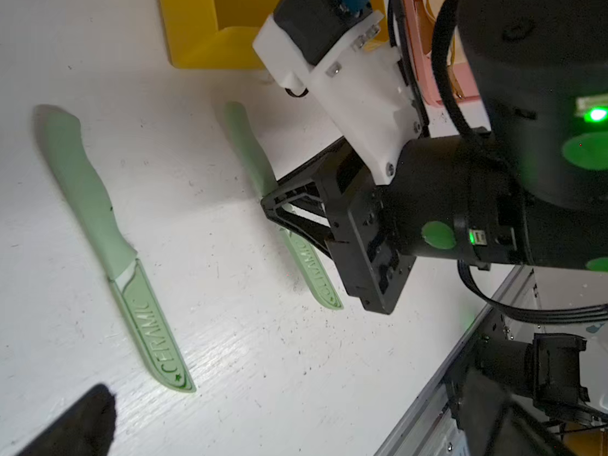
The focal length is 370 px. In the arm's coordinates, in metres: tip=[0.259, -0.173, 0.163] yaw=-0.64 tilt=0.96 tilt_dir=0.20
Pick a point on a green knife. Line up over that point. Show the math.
Green knife: pixel (83, 190)
Where the gripper would land: (101, 327)
Gap right in the picture ≈ -0.016 m
Gap up in the picture ≈ 0.069 m
Picture right, in the arm's axes = (cos(yaw), sin(yaw)) = (cos(-0.64), sin(-0.64)) = (0.802, -0.597)
Picture up, in the arm's axes = (-sin(yaw), cos(yaw)) = (0.597, 0.802)
Move = gap right × picture right + gap up × picture up = -0.016 × (0.802, -0.597) + 0.069 × (0.597, 0.802) = (0.028, 0.065) m
Target = tip + move = (0.259, -0.173) + (0.028, 0.065) = (0.287, -0.108) m
Length of the move = √(0.028² + 0.065²) = 0.071 m
Lined up already (within 0.02 m)? 0.071 ≥ 0.02, so no
